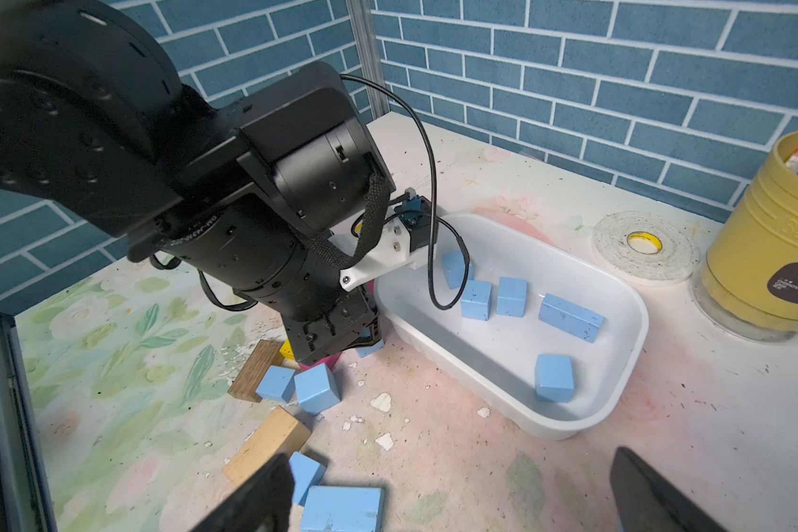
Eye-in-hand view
Toward the tape roll, the blue block at pixel (342, 510) must move in the image in this vertical direction: up.
In terms of distance from the viewer, the tape roll is, compared with the blue block at pixel (342, 510), farther.
The horizontal direction the blue block at pixel (342, 510) must move in the image to reach the blue cube at pixel (554, 383) is right.
Vertical direction of the blue block at pixel (342, 510) from the blue cube at pixel (554, 383) in the frame: down
For the blue block at pixel (342, 510) to get to the tape roll, it must be dragged across the image to the right.
To place the blue block at pixel (342, 510) at the white plastic oblong tray at pixel (488, 353), the robot would have to move it horizontally to the right in the image.
